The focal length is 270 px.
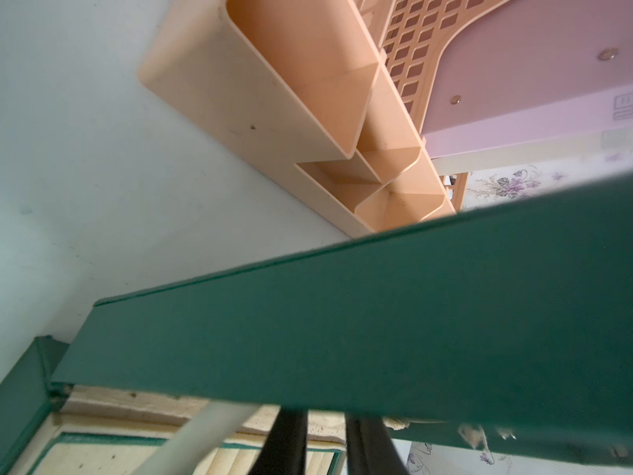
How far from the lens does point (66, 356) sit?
0.337 feet

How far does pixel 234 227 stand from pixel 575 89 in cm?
23.5

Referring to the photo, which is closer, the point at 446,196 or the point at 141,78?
the point at 141,78

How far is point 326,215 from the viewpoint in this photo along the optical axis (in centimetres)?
25.1

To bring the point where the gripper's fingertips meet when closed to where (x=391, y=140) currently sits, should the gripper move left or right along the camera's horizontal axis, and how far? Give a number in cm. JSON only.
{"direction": "right", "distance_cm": 5.5}

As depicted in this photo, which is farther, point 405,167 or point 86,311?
point 405,167

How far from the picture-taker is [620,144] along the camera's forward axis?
152mm

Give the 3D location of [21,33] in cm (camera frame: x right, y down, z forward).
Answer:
(-12.5, -8.1, 11.9)

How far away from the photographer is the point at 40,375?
108mm

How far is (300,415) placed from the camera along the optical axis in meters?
0.07

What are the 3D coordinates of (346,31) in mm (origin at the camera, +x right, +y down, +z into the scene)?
(16, -103, 140)

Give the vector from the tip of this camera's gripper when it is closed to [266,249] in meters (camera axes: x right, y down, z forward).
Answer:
(-0.046, -0.040, 0.127)

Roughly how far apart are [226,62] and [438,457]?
31.43 inches

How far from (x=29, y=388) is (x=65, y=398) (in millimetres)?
22

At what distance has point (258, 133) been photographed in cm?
15.0

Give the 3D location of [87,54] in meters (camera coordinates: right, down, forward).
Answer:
(-0.111, -0.083, 0.134)

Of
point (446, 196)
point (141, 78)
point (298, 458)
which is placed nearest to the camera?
point (298, 458)

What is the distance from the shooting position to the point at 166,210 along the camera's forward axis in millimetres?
168

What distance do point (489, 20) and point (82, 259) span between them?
338 millimetres

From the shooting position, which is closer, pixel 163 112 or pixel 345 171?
pixel 163 112

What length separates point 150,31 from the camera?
15.1cm

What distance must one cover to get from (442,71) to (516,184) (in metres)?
0.47

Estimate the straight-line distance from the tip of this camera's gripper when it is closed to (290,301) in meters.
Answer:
0.06

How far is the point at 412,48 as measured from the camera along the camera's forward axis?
0.842 ft

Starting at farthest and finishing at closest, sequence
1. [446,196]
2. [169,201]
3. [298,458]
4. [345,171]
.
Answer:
[446,196] > [345,171] > [169,201] > [298,458]

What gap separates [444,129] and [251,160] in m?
0.15

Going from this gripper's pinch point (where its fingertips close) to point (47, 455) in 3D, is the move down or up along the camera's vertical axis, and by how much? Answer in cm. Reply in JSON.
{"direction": "down", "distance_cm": 1.9}
